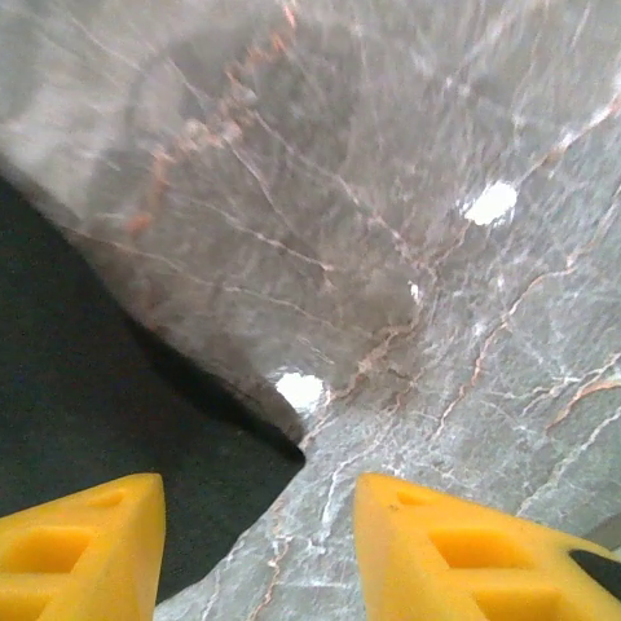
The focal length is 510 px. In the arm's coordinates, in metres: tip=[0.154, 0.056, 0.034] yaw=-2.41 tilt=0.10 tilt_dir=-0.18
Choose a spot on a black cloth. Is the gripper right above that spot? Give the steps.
Black cloth: at (3, 391)
Going straight down, the gripper lands at: (264, 434)
Offset right in the picture ≈ -0.055 m
Offset up in the picture ≈ 0.010 m
Picture right, in the arm's axes = (cos(yaw), sin(yaw)) = (cos(-2.41), sin(-2.41)) = (-0.744, -0.668)
Picture up, in the arm's axes = (-sin(yaw), cos(yaw)) = (0.668, -0.744)
Move = offset right * picture right + offset up * picture up = -0.055 * (-0.744, -0.668) + 0.010 * (0.668, -0.744) = (0.048, 0.029) m
Goal = tip + move = (0.154, 0.056) + (0.048, 0.029) = (0.202, 0.085) m
Distance to move = sqrt(0.048^2 + 0.029^2) = 0.056 m
Lined up (within 0.02 m)? 0.056 >= 0.02, so no
